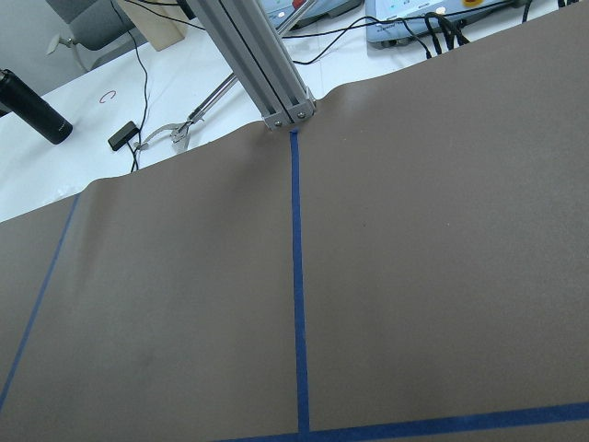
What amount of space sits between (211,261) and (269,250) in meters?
0.075

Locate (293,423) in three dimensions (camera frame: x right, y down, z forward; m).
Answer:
(-0.001, 0.167, 0.347)

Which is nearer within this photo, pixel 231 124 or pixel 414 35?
pixel 414 35

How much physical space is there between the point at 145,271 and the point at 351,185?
27.3 centimetres

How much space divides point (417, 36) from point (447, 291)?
49.1cm

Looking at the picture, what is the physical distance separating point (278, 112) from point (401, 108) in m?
0.152

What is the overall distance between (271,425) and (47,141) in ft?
3.322

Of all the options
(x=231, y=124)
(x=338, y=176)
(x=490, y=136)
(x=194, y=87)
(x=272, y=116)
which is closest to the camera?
(x=490, y=136)

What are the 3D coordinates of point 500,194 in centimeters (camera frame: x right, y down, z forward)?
(18.3, -2.2, 37.9)

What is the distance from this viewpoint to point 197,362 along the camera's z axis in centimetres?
42.0

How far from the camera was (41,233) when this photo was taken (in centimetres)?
67.5

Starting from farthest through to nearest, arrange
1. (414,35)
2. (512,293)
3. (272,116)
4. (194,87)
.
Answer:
(194,87)
(414,35)
(272,116)
(512,293)

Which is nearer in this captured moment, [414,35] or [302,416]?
[302,416]

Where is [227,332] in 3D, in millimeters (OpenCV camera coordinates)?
(-67, 113, 424)

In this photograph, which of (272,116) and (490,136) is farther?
(272,116)

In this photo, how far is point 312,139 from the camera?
20.67 inches

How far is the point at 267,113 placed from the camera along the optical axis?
540 millimetres

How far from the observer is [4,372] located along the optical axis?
20.98 inches

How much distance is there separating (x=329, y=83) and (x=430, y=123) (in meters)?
0.321

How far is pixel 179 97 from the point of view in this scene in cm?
90.8

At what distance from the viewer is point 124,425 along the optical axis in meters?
0.415

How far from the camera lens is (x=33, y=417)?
0.471 meters

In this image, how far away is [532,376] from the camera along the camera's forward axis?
294 mm
